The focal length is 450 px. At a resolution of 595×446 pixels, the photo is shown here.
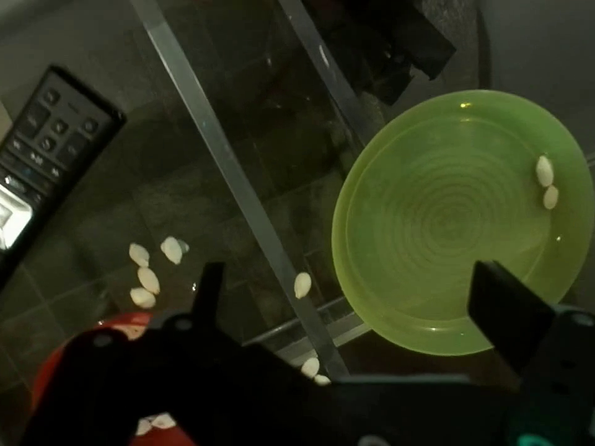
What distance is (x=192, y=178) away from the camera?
327 mm

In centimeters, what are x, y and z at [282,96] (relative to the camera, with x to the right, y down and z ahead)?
(-1.1, -9.0, 32.5)

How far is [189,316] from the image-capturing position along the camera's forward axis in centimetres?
11.8

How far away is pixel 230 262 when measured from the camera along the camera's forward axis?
0.343 meters

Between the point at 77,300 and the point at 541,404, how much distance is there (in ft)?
1.068

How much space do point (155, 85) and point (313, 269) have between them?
17.7cm

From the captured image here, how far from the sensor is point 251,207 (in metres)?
0.336

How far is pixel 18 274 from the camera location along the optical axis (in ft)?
1.058

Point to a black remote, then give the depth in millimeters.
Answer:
[41, 176], 267 millimeters

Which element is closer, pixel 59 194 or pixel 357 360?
pixel 59 194

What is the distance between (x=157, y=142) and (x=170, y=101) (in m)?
0.030

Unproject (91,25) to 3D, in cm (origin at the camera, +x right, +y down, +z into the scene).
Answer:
(-14.0, -13.5, 30.1)

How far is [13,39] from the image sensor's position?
0.300 meters

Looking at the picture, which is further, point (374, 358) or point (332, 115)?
point (374, 358)

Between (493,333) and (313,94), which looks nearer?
(493,333)

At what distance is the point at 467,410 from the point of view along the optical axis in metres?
0.090

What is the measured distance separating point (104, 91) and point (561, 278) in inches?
13.94

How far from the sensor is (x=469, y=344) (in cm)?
34.9
